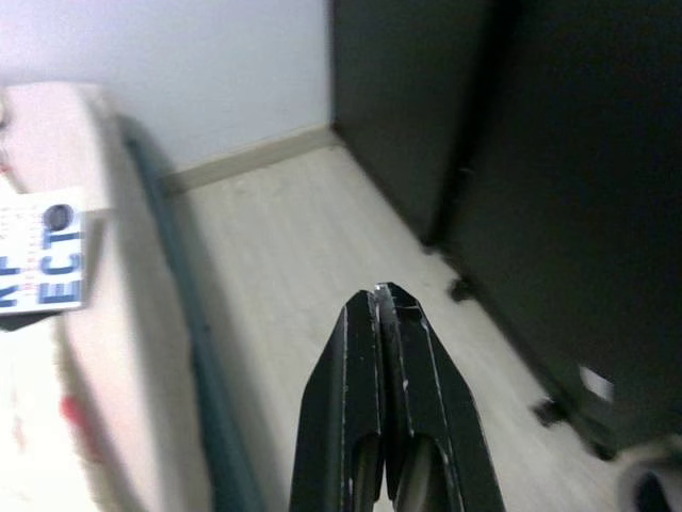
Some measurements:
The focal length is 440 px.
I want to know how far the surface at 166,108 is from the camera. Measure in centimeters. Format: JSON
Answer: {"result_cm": 95.4}
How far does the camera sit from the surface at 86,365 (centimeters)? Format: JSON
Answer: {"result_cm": 45.3}
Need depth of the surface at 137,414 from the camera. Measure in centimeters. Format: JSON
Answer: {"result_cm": 43.0}
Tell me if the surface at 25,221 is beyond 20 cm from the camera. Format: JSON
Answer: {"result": true}
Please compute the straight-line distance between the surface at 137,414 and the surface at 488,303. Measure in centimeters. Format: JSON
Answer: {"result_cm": 65.2}
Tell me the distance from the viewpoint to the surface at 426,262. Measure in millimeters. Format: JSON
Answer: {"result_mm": 1001}
